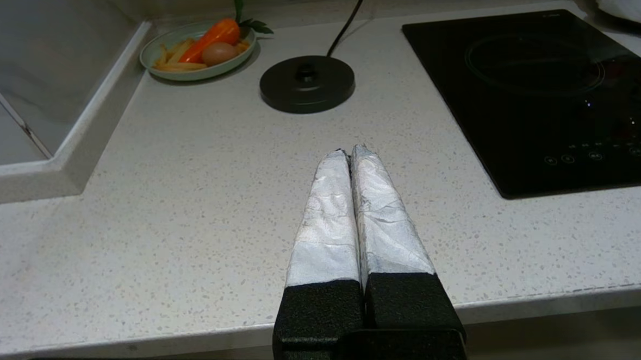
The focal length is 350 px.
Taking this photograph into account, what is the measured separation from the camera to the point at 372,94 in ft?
1.651

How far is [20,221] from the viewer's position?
373 millimetres

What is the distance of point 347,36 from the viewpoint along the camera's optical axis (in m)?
0.632

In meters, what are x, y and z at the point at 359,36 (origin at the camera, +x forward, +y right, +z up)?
(0.627, 0.070, 0.255)

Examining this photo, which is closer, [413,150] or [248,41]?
[413,150]

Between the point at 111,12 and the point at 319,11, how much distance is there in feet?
1.158

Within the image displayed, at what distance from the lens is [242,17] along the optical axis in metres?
0.665

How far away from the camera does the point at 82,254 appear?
0.340 meters

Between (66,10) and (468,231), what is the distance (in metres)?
0.533

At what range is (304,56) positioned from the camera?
0.559m

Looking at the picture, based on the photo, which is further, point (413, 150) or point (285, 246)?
point (413, 150)

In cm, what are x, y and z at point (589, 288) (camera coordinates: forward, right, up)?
(29.0, 22.1, -8.9)

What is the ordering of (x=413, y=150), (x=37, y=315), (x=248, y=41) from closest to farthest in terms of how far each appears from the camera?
(x=37, y=315) < (x=413, y=150) < (x=248, y=41)

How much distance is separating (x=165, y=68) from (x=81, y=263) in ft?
1.119

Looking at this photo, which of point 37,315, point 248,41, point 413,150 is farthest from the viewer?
point 248,41

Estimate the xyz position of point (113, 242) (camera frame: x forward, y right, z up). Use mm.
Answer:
(348, -205, -62)

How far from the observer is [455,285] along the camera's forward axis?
29.9cm

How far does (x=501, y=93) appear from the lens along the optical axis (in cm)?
47.5

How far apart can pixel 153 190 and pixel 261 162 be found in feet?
0.409

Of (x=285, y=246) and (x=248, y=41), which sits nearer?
(x=285, y=246)

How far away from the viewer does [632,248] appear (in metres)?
0.312

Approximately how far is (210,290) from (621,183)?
0.413 meters

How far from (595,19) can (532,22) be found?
11.2 cm
